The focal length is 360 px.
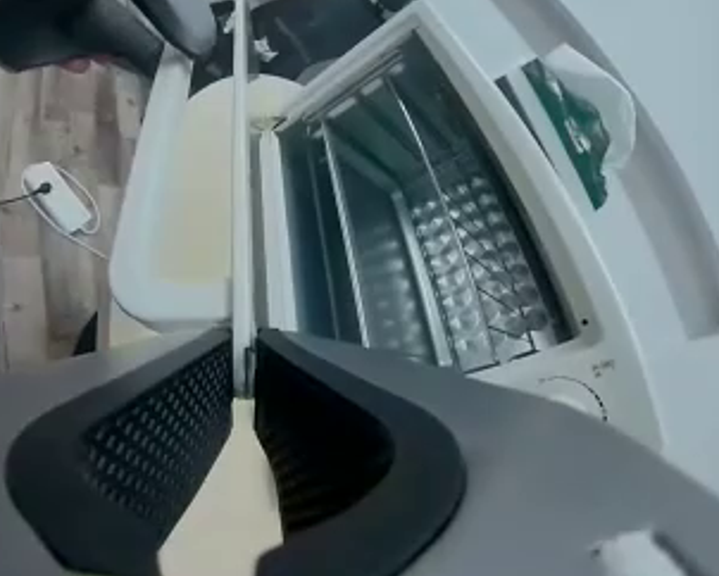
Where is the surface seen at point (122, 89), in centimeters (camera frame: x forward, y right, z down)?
(99.4, -87.0, -70.2)

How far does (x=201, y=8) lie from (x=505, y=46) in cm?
142.7

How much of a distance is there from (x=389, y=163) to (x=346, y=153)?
0.297 feet

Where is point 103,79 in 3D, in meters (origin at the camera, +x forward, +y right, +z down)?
(0.925, -0.917, -0.713)

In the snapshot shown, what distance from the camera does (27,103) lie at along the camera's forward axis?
2.202 feet

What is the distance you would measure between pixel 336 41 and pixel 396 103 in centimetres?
114.6

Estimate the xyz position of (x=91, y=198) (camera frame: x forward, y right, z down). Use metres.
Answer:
(0.839, -0.771, -0.214)

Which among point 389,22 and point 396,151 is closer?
point 389,22

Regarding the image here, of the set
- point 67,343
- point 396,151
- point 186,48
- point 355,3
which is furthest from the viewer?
point 355,3

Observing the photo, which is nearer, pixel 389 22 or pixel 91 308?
pixel 389 22

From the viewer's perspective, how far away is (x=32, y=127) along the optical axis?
2.249 feet

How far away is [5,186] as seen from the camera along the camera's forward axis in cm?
61.9

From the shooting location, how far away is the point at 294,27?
1.212 m

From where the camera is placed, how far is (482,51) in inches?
47.42

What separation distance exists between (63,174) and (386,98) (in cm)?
95.9

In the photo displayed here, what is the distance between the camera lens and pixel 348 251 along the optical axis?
1.228 feet

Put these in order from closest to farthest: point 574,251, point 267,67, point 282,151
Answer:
point 574,251 → point 282,151 → point 267,67

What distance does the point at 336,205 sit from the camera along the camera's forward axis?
388 mm

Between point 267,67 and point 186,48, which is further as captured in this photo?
point 267,67

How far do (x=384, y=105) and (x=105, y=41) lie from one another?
33.0cm

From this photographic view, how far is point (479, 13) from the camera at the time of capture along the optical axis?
116.9cm

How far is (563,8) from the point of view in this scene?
972 mm

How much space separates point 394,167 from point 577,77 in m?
0.269
